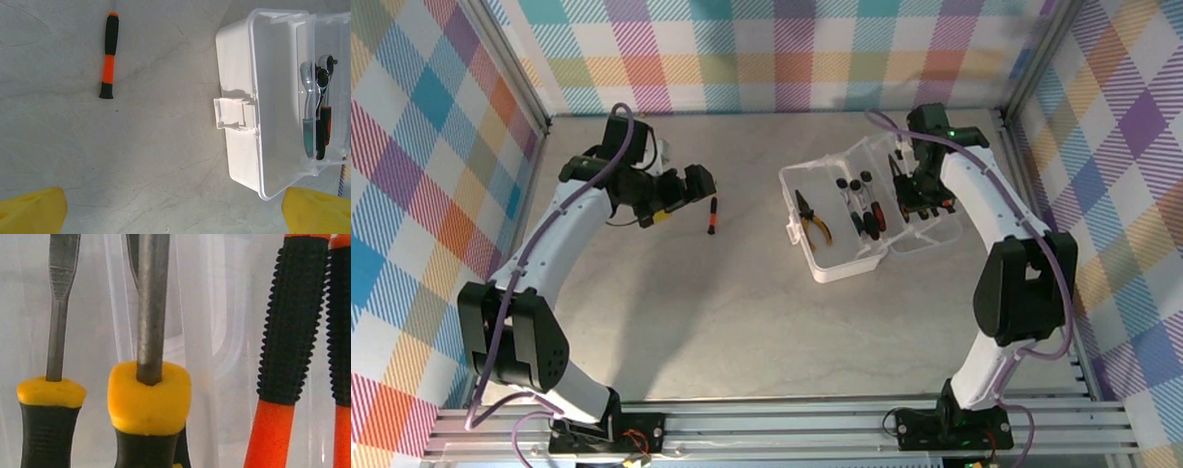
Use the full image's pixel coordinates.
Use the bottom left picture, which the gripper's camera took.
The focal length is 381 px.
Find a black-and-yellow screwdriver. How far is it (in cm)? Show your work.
Position in the image: (149, 428)
Edges: (114, 369), (186, 371)
Size in pixels = sqrt((186 - 114)^2 + (371 - 369)^2) = 72 px
True size ≈ 1.4 cm
Depth = focal length * true size / size in pixels = 381 * 1.4 / 72 = 7.4 cm
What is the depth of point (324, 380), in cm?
23.2
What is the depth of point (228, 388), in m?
0.23
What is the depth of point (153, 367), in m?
0.07
